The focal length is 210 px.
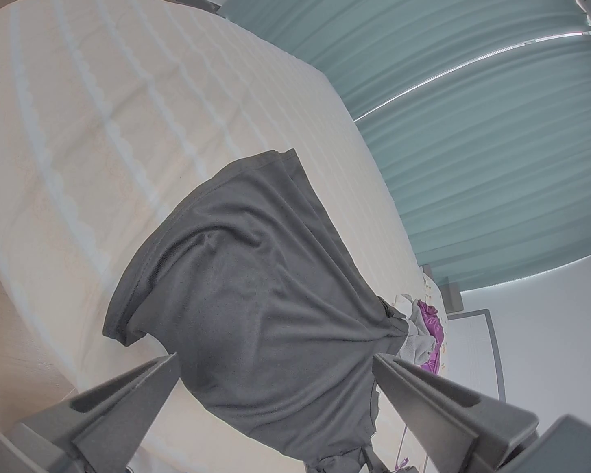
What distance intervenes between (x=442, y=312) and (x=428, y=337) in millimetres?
888

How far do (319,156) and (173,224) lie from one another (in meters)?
0.432

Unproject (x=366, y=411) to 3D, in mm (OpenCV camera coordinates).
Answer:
(156, 356, 340)

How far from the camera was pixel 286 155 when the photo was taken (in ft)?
1.211

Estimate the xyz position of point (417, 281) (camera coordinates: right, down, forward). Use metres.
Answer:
(0.732, 0.255, 1.153)

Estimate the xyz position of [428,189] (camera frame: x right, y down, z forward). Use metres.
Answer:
(0.991, -0.360, 1.428)

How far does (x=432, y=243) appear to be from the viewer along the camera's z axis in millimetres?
1585

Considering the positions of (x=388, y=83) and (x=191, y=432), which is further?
(x=388, y=83)

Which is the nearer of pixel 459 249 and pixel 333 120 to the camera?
pixel 333 120

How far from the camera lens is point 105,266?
0.424 ft

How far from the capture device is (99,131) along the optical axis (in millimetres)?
146

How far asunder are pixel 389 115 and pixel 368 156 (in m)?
0.517

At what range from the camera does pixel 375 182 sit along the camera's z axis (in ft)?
3.282

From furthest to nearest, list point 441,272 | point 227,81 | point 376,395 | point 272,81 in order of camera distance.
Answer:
1. point 441,272
2. point 272,81
3. point 376,395
4. point 227,81

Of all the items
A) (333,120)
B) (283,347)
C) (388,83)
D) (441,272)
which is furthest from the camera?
(441,272)

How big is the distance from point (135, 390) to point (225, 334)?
0.146 metres

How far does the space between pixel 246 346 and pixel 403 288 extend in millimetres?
805

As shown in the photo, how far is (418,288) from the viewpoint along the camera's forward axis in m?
1.114

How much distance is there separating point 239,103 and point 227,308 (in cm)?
34.6

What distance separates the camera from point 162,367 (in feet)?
0.224

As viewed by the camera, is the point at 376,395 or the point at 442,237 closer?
the point at 376,395

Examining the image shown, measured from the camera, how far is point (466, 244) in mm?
1453

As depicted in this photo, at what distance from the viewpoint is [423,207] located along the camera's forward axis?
1.499 meters
